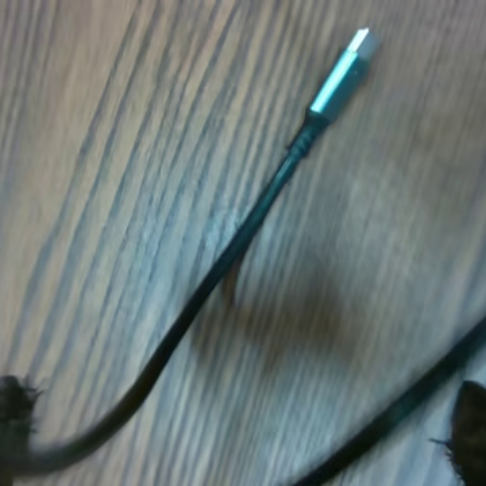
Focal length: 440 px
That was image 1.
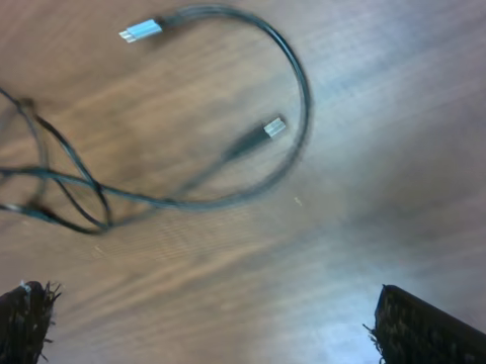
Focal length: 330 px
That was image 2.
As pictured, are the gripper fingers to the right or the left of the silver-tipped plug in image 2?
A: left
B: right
B

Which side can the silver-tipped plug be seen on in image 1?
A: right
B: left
A

